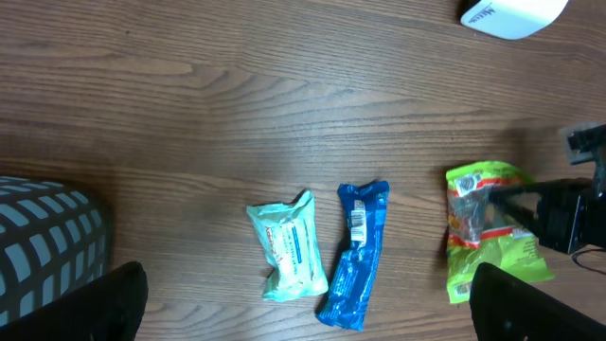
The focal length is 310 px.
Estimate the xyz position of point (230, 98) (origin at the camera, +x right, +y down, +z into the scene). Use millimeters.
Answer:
(-84, -83, 350)

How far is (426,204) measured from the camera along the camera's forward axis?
1.315 ft

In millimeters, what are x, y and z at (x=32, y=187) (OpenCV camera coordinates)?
(-229, 13, 256)

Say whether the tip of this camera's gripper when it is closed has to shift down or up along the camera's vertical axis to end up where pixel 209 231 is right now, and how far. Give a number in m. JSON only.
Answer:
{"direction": "down", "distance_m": 0.038}

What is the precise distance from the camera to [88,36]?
1.057 ft

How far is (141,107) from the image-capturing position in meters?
0.338

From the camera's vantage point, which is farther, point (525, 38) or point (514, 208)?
point (525, 38)

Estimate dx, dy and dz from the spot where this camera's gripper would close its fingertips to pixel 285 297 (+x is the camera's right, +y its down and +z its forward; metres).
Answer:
(-0.021, 0.116, 0.268)

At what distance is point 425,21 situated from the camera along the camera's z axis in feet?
1.213

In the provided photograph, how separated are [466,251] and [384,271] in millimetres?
105

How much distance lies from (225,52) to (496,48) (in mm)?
336

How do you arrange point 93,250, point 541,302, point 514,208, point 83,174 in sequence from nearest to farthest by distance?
point 541,302 < point 93,250 < point 83,174 < point 514,208

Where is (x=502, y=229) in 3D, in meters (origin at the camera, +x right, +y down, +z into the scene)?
(0.249, 0.073, 0.383)

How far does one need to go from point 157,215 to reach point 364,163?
25.3 centimetres

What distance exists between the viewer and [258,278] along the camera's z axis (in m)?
0.382

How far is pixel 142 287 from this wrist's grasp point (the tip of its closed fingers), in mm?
50

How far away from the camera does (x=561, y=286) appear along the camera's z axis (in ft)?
1.469

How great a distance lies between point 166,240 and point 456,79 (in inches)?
15.99

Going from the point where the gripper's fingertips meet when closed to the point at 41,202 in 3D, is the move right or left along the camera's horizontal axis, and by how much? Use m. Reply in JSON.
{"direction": "left", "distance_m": 0.202}

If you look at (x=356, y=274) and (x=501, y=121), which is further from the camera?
(x=501, y=121)

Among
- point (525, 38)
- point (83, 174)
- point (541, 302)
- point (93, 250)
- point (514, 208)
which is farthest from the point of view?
point (525, 38)

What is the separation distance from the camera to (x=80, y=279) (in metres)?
0.255

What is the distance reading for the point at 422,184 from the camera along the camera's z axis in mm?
396

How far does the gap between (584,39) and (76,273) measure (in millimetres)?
629

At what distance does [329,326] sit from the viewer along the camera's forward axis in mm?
404

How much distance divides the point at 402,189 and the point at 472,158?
104mm

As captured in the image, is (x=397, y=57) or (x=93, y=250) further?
(x=397, y=57)
